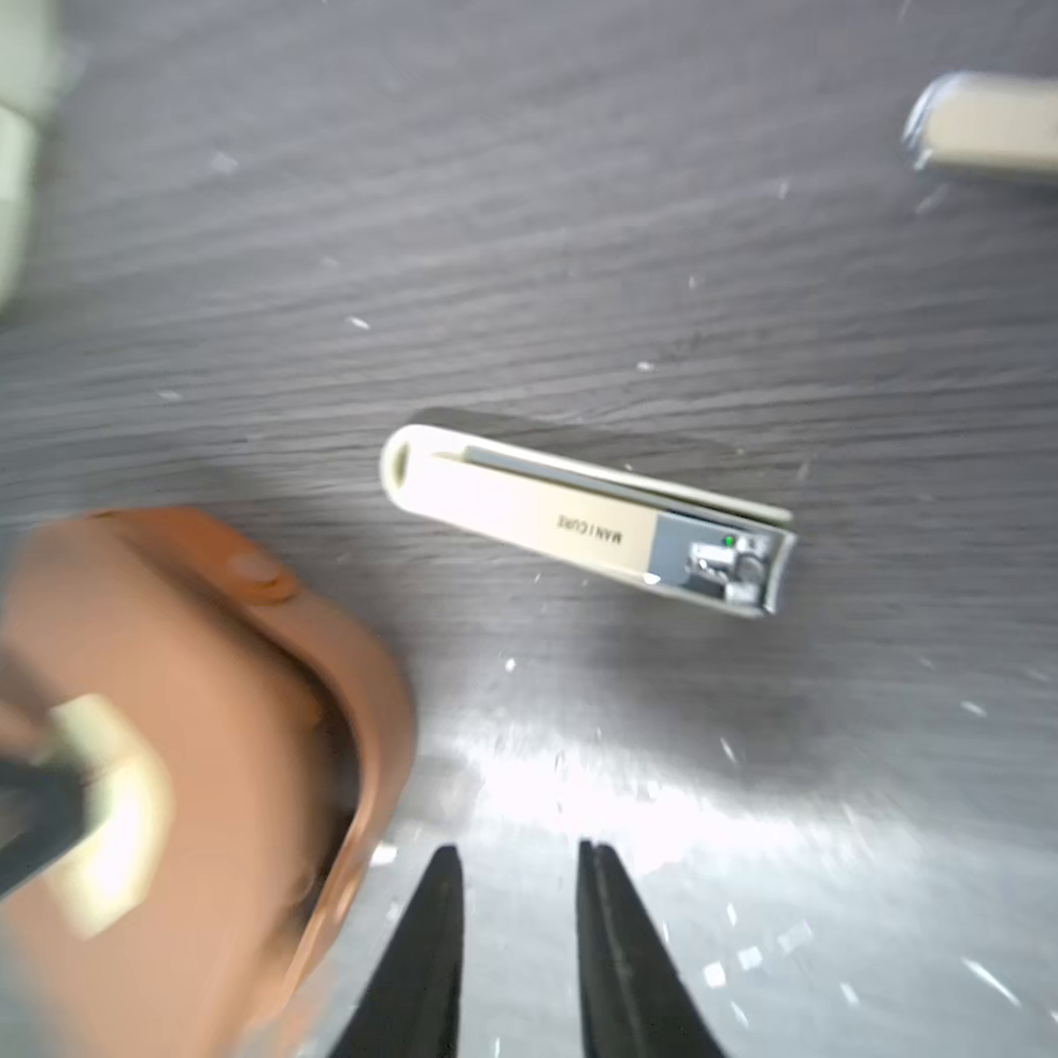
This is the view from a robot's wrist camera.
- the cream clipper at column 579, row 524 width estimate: 21 millimeters
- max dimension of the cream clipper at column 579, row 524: 93 millimeters
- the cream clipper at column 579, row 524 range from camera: 119 millimeters
